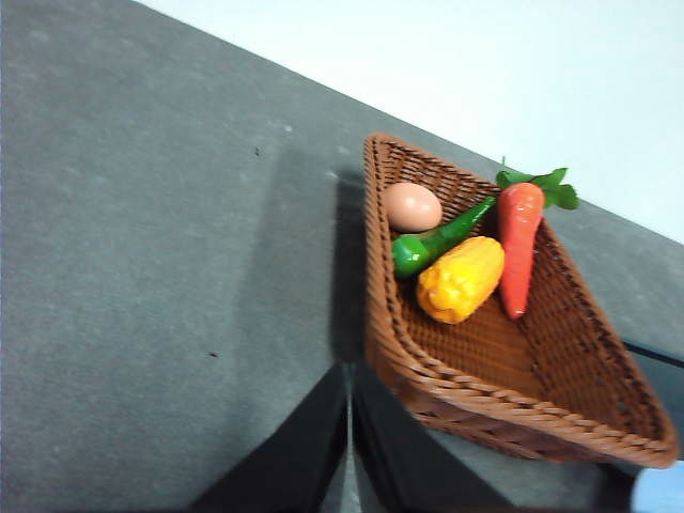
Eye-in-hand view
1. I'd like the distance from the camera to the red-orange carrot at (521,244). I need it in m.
0.43 meters
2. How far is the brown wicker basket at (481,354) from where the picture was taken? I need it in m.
0.35 meters
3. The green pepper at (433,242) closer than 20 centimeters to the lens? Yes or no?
no
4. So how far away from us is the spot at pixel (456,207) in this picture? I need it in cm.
49 centimeters
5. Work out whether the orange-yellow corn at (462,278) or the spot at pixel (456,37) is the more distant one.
the spot at pixel (456,37)
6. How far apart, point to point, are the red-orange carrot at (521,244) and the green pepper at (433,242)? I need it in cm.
10 centimeters
